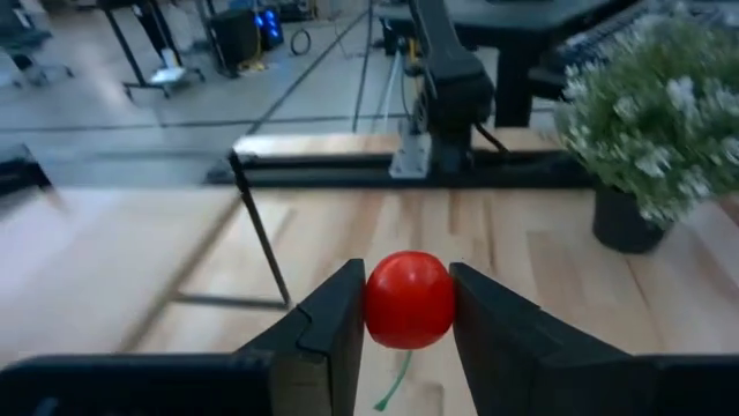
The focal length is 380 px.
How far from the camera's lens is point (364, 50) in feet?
14.217

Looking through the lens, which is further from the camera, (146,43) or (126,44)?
(146,43)

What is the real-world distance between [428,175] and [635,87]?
0.259 metres

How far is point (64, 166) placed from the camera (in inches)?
108.29

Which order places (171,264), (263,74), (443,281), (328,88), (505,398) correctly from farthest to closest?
(263,74), (328,88), (171,264), (443,281), (505,398)

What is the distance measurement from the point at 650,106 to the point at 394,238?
0.276 m

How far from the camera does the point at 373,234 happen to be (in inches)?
18.23

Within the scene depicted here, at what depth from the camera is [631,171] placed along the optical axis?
0.308m

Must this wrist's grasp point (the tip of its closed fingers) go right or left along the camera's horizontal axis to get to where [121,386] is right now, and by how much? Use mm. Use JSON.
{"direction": "left", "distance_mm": 34}

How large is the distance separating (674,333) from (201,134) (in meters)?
3.194

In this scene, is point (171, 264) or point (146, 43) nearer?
point (171, 264)

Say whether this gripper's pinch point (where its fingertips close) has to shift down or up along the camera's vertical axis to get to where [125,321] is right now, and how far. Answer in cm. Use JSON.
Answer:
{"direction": "down", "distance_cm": 4.1}

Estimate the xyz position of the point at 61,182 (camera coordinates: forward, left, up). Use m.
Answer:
(2.572, 2.165, 0.205)

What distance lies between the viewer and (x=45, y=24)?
15.612 ft

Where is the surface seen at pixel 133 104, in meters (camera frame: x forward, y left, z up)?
(3.695, 2.389, 1.066)

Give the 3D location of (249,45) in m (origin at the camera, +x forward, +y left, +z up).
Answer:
(4.101, 1.355, 1.828)

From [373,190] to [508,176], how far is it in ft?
0.608

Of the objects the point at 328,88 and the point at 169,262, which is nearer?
the point at 169,262

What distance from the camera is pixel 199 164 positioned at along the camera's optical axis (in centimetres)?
258.2

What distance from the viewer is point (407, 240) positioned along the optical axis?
44.6cm

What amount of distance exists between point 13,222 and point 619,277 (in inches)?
21.40

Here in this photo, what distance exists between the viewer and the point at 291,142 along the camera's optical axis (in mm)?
690

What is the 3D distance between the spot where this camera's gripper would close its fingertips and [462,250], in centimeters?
32.7

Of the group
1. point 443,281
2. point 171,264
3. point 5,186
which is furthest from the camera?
point 5,186

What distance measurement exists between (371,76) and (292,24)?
239.0 centimetres

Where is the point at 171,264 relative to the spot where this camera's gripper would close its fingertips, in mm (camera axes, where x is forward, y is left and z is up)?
(126, 138, -14)

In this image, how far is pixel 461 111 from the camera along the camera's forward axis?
1.435 feet
